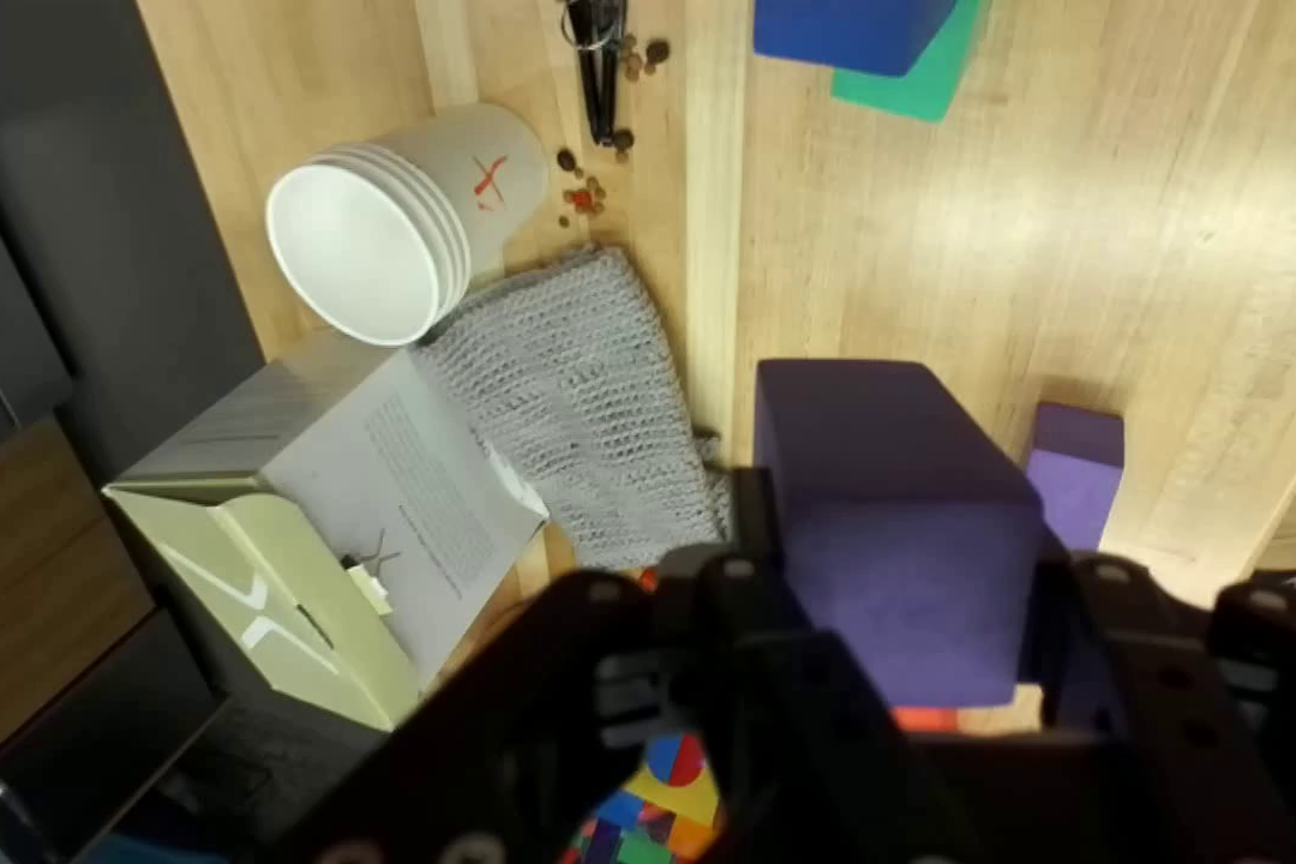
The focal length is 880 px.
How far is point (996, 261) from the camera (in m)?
0.37
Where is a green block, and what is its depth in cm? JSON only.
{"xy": [915, 94], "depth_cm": 27.0}
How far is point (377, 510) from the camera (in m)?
0.45
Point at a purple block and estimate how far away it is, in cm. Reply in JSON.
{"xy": [910, 505], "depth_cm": 12.7}
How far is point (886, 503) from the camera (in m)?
0.13
